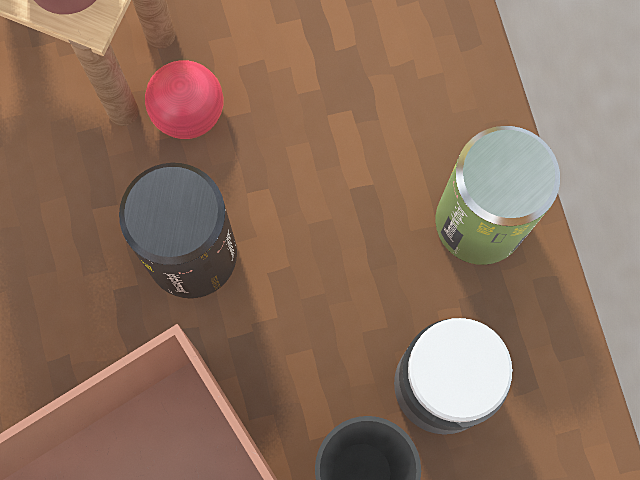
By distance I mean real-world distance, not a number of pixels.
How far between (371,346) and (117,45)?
30.1 centimetres

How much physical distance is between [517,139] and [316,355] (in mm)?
213

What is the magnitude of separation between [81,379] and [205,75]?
23.3 cm

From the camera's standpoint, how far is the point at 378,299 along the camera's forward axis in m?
0.78

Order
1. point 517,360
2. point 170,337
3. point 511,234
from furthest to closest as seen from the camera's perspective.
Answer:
point 517,360 > point 511,234 > point 170,337

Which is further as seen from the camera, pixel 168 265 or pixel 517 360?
pixel 517 360

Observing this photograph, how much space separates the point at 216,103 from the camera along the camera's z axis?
0.77m

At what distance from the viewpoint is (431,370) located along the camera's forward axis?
0.67 m

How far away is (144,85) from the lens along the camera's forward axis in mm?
818

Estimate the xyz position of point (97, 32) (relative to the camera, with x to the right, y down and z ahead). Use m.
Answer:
(-0.139, -0.130, 0.674)

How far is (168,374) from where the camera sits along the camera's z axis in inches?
29.88

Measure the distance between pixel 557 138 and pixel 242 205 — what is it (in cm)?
95.5

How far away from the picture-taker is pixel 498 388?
668 millimetres

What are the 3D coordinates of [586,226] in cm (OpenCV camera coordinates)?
(39.8, -2.0, 161.3)

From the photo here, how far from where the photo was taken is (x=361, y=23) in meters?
0.83

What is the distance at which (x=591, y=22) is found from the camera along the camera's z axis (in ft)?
4.55

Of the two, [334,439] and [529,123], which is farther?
[529,123]

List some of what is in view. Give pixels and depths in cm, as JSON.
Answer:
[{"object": "jar", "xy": [453, 376], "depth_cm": 67.0}]
